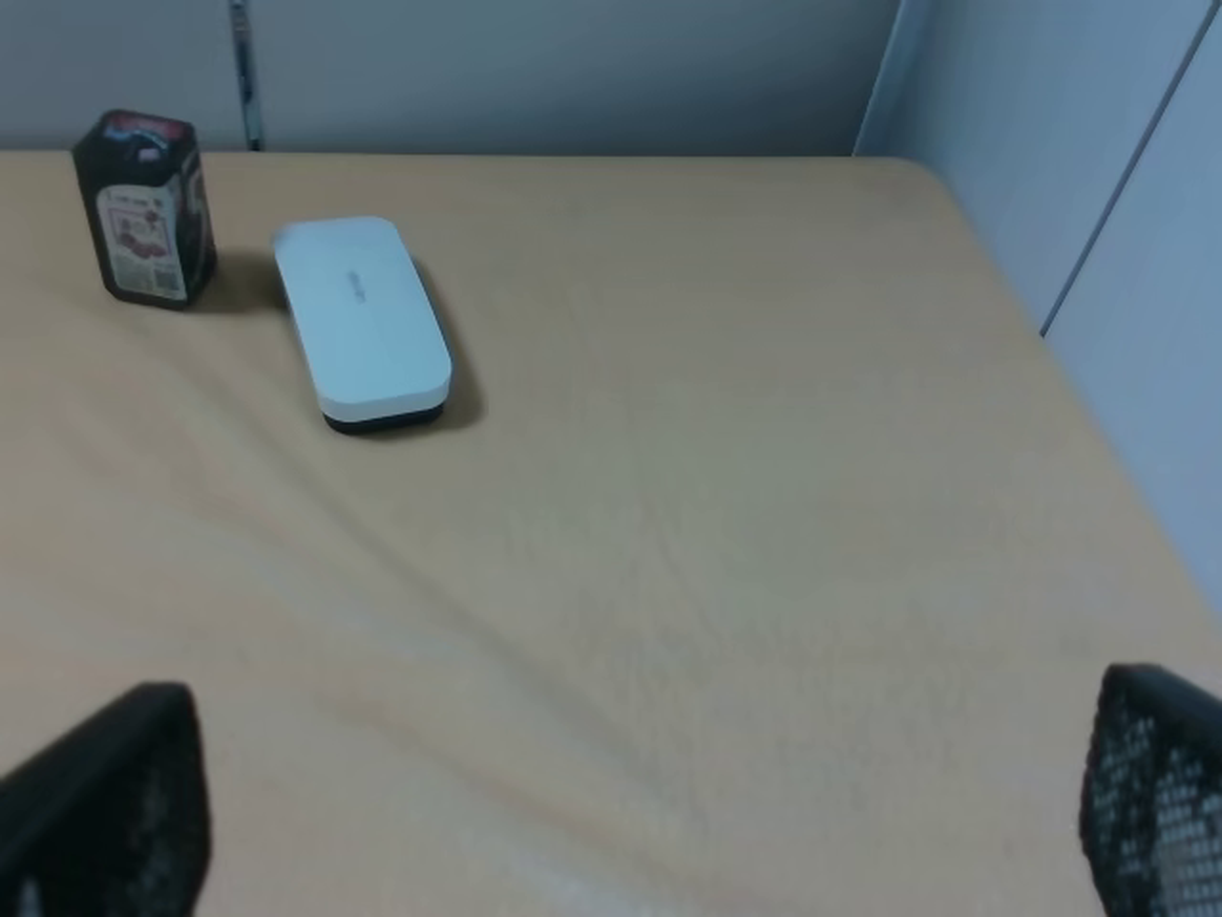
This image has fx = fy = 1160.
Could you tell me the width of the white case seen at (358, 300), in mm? 61 millimetres
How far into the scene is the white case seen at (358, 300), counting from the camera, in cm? 53.6 centimetres
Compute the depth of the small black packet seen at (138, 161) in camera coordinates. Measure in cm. 50.9 centimetres
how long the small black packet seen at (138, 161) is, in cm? 8.8 centimetres
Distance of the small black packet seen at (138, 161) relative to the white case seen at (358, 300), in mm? 108 millimetres
